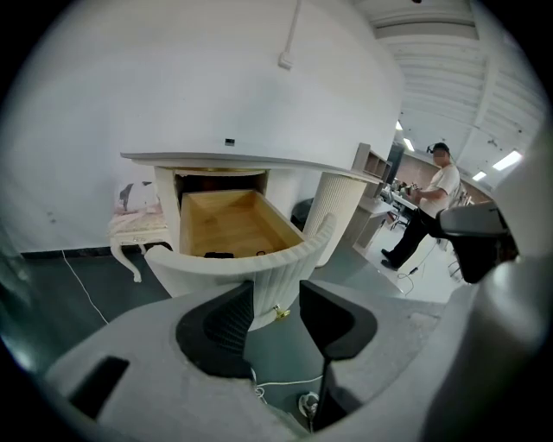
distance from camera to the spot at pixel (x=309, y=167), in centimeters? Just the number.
34.4
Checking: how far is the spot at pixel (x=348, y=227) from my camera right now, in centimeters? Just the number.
140.6
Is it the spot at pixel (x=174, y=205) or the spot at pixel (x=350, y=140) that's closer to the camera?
spot at pixel (x=174, y=205)
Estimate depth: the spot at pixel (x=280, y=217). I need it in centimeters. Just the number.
30.6
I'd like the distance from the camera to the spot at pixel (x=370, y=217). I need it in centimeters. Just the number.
120.2
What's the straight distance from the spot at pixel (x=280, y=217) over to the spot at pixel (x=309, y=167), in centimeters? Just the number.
16.6
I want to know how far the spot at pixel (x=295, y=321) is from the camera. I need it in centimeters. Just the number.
60.7
